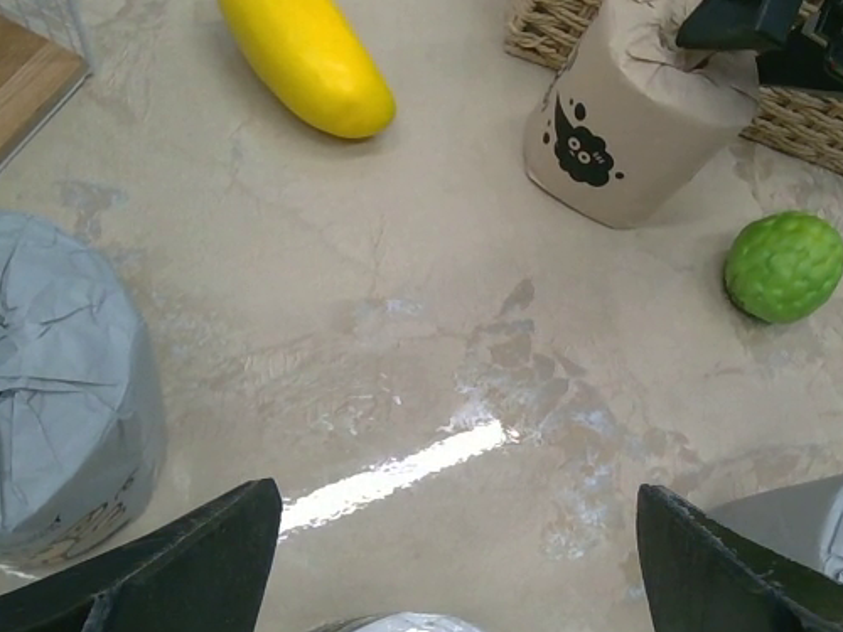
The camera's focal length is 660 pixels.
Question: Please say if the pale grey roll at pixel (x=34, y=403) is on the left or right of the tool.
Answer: Left.

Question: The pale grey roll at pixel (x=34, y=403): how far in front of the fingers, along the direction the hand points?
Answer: Approx. 5 cm.

